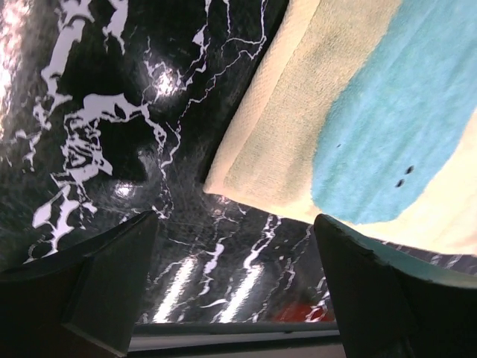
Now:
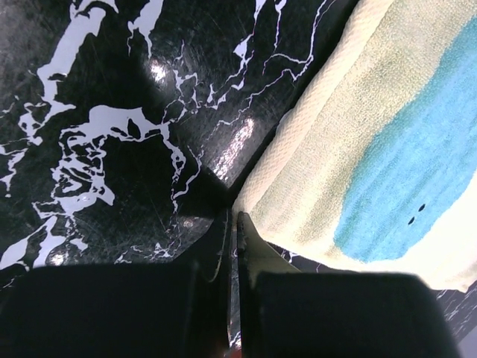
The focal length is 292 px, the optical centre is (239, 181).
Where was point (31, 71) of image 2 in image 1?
[37, 72]
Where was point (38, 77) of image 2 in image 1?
[42, 77]
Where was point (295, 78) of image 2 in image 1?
[252, 57]
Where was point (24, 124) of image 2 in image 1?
[36, 113]
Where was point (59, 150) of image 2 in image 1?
[65, 132]
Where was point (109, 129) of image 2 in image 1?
[101, 113]
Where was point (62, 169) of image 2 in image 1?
[69, 147]
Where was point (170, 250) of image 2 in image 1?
[165, 212]
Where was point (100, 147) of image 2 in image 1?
[95, 127]
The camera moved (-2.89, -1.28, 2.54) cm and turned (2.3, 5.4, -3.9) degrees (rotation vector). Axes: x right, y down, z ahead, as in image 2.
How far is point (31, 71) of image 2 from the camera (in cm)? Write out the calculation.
Match in image 1: (37, 72)
Lens distortion: small
Without the rotation = (37, 72) rotated by (-2.3, -5.4, 3.9) degrees = (5, 63)
Parallax in x = 5 − 31 = -26 px
Pixels from centre = 5 − 239 = -234 px
Depth = (focal length × move right − pixels from centre × move ahead) / parallax = (292 × (-2.89) − (-234) × 2.54) / (-26) = (-843.88 − (-594.36)) / (-26) = -249.52 / (-26) = 9.6 cm
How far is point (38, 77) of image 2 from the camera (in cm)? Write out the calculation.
Match in image 1: (42, 77)
Lens distortion: small
Without the rotation = (42, 77) rotated by (-2.3, -5.4, 3.9) degrees = (10, 68)
Parallax in x = 10 − 38 = -28 px
Pixels from centre = 10 − 239 = -229 px
Depth = (focal length × move right − pixels from centre × move ahead) / parallax = (292 × (-2.89) − (-229) × 2.54) / (-28) = (-843.88 − (-581.66)) / (-28) = -262.22 / (-28) = 9.4 cm
